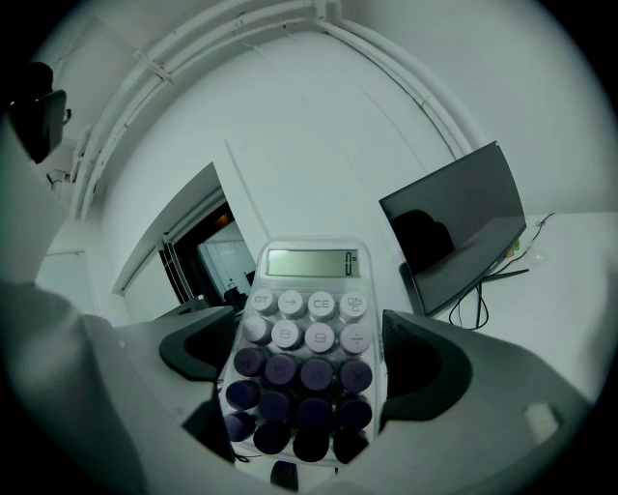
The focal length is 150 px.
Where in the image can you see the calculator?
[306, 358]

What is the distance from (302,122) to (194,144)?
2.096 ft

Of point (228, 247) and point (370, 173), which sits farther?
point (228, 247)

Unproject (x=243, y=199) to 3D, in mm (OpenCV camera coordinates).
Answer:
(-279, -191, 585)

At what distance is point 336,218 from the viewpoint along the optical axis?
56.4 cm

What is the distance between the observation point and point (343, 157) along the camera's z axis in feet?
1.806

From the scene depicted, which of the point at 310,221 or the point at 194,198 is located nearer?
the point at 310,221

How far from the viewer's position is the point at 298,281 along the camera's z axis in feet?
0.324

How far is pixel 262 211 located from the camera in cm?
59.1

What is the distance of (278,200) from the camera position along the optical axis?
0.582 meters

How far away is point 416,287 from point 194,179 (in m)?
1.052

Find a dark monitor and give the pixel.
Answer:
[454, 227]

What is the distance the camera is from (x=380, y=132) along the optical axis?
1.731 ft

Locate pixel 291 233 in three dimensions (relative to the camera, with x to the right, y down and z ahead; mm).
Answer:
(-70, -42, 582)

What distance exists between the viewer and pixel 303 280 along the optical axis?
9.9 centimetres

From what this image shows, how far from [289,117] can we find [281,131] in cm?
8.7

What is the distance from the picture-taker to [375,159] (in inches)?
21.17

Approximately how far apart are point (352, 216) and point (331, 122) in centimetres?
44.7
